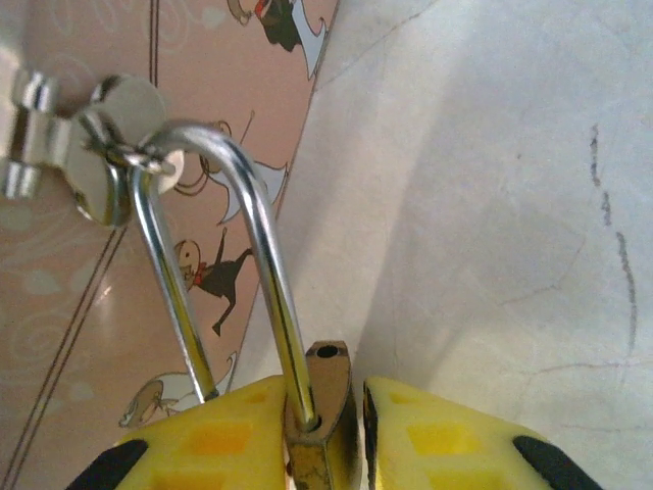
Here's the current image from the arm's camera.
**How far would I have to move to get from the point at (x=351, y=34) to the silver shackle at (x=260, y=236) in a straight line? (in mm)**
It's about 71 mm.

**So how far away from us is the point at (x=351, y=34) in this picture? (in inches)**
Estimated at 4.1 in.

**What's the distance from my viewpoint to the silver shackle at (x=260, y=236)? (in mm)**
61 mm or so.

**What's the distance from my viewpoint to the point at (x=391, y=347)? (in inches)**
I'd say 3.9 in.

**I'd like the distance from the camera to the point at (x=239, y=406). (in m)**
It's about 0.075 m away.

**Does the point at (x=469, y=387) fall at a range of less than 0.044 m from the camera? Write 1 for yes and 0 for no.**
0

